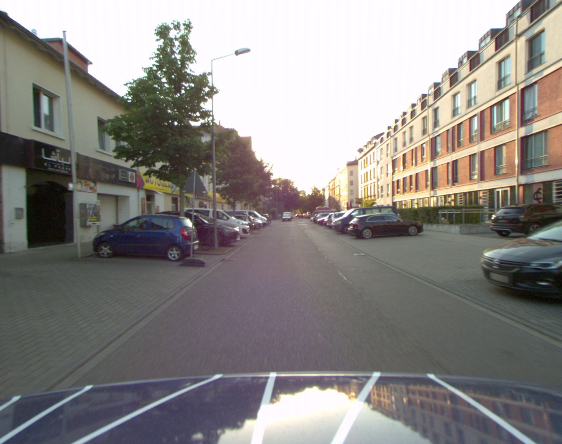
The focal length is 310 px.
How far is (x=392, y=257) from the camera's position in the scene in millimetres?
11575

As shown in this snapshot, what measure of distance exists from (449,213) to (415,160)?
23440 millimetres

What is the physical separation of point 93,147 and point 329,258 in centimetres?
1222

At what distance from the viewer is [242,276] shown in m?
8.48

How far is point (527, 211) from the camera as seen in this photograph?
14.2 meters

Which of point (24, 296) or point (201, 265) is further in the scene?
point (201, 265)

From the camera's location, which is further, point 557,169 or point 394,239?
point 557,169

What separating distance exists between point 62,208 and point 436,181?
37099mm

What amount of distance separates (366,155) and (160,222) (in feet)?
219

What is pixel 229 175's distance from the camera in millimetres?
23753

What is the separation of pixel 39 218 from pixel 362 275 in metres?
13.5

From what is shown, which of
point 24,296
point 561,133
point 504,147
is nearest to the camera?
point 24,296

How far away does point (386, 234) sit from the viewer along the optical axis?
59.5ft

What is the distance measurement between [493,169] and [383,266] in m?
22.4

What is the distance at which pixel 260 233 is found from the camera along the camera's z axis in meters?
26.4

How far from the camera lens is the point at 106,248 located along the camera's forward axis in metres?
10.1

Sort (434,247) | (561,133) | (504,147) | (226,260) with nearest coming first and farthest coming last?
(226,260)
(434,247)
(561,133)
(504,147)

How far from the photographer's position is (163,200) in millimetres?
22536

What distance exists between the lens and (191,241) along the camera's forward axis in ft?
30.7

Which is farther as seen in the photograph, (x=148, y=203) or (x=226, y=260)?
(x=148, y=203)

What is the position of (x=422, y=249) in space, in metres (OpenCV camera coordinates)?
(5.96, 1.16, 13.19)

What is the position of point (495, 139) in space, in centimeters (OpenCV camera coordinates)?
(1764, -681, 2575)

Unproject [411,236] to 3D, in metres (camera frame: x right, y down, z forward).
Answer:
(7.56, 0.85, 18.11)
